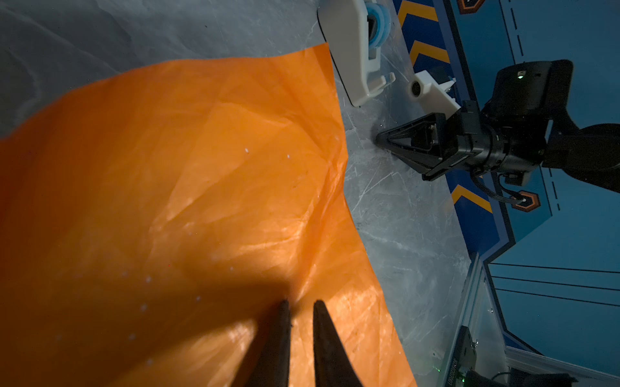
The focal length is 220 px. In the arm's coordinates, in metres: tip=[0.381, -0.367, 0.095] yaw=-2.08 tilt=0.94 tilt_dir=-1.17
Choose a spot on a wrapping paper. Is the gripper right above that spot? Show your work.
Wrapping paper: at (175, 215)
Where the gripper would land: (299, 310)
Gap right in the picture ≈ -0.054 m
Gap up in the picture ≈ 0.037 m
Picture right, in the arm's axes = (cos(yaw), sin(yaw)) = (cos(-2.08), sin(-2.08)) = (-0.487, -0.873)
Picture up, in the arm's axes = (-sin(yaw), cos(yaw)) = (0.873, -0.487)
Move = gap right * picture right + gap up * picture up = -0.054 * (-0.487, -0.873) + 0.037 * (0.873, -0.487) = (0.059, 0.029) m
New position = tip + move = (0.381, -0.367) + (0.059, 0.029) = (0.440, -0.338) m
Distance to move = sqrt(0.059^2 + 0.029^2) = 0.066 m
Lined up (within 0.02 m)? 0.066 >= 0.02, so no
